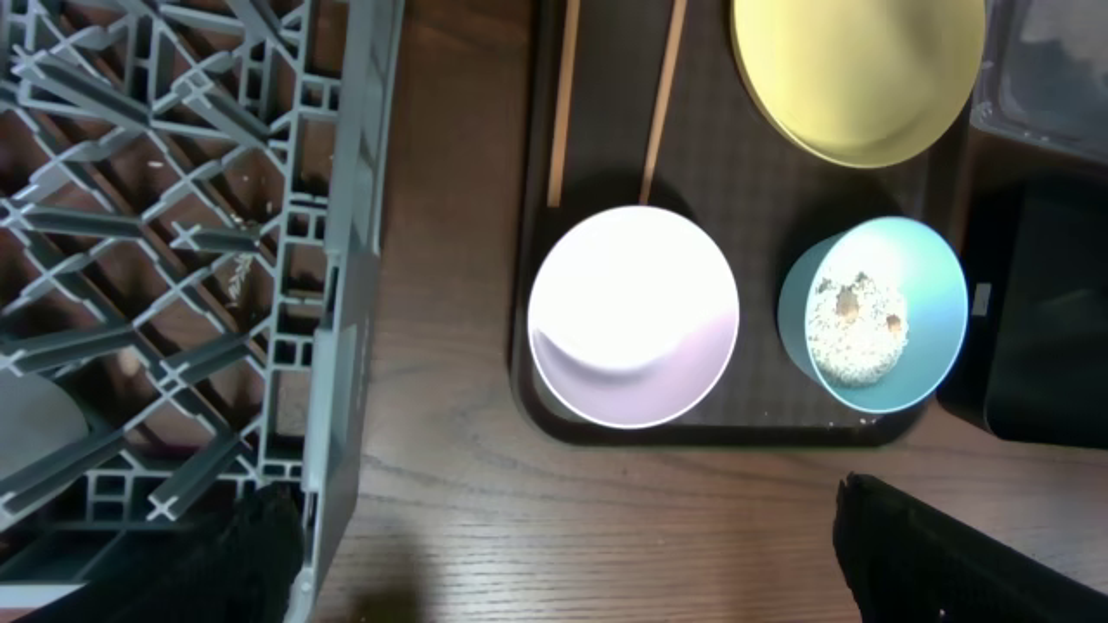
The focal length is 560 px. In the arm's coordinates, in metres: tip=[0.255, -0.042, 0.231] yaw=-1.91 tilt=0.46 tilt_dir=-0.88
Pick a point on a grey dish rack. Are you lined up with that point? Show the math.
Grey dish rack: pixel (71, 71)
Where the gripper would land: (454, 343)
Offset right in the picture ≈ -0.149 m
Offset up in the picture ≈ 0.117 m
Picture right, in the arm's axes = (cos(yaw), sin(yaw)) = (cos(-1.91), sin(-1.91)) = (-0.333, -0.943)
Picture up, in the arm's axes = (-sin(yaw), cos(yaw)) = (0.943, -0.333)
Move = offset right · picture right + offset up · picture up = -0.149 · (-0.333, -0.943) + 0.117 · (0.943, -0.333) = (0.160, 0.102) m
Goal = tip + move = (0.255, -0.042) + (0.160, 0.102) = (0.415, 0.060) m
Length of the move = √(0.160² + 0.102²) = 0.190 m
Lined up (within 0.02 m)? 0.190 ≥ 0.02, so no
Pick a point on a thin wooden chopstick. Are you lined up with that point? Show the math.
Thin wooden chopstick: pixel (676, 33)
Where the gripper would land: (454, 343)
Offset right in the picture ≈ 0.132 m
Offset up in the picture ≈ 0.187 m
Picture right, in the arm's axes = (cos(yaw), sin(yaw)) = (cos(-1.91), sin(-1.91)) = (-0.333, -0.943)
Picture up, in the arm's axes = (-sin(yaw), cos(yaw)) = (0.943, -0.333)
Move = offset right · picture right + offset up · picture up = 0.132 · (-0.333, -0.943) + 0.187 · (0.943, -0.333) = (0.132, -0.187) m
Goal = tip + move = (0.255, -0.042) + (0.132, -0.187) = (0.387, -0.229) m
Length of the move = √(0.132² + (-0.187)²) = 0.229 m
Lined up (within 0.02 m)? 0.229 ≥ 0.02, so no
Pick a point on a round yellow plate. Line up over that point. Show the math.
Round yellow plate: pixel (856, 66)
Where the gripper would land: (454, 343)
Offset right in the picture ≈ 0.262 m
Offset up in the picture ≈ 0.179 m
Picture right, in the arm's axes = (cos(yaw), sin(yaw)) = (cos(-1.91), sin(-1.91)) = (-0.333, -0.943)
Picture up, in the arm's axes = (-sin(yaw), cos(yaw)) = (0.943, -0.333)
Move = offset right · picture right + offset up · picture up = 0.262 · (-0.333, -0.943) + 0.179 · (0.943, -0.333) = (0.082, -0.307) m
Goal = tip + move = (0.255, -0.042) + (0.082, -0.307) = (0.337, -0.349) m
Length of the move = √(0.082² + (-0.307)²) = 0.318 m
Lined up before moving (within 0.02 m)? 0.318 ≥ 0.02, so no
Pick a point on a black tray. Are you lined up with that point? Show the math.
Black tray: pixel (771, 199)
Where the gripper would land: (454, 343)
Offset right in the picture ≈ 0.203 m
Offset up in the picture ≈ 0.090 m
Picture right, in the arm's axes = (cos(yaw), sin(yaw)) = (cos(-1.91), sin(-1.91)) = (-0.333, -0.943)
Picture up, in the arm's axes = (-sin(yaw), cos(yaw)) = (0.943, -0.333)
Move = offset right · picture right + offset up · picture up = 0.203 · (-0.333, -0.943) + 0.090 · (0.943, -0.333) = (0.017, -0.221) m
Goal = tip + move = (0.255, -0.042) + (0.017, -0.221) = (0.272, -0.263) m
Length of the move = √(0.017² + (-0.221)²) = 0.222 m
Lined up (within 0.02 m)? 0.222 ≥ 0.02, so no
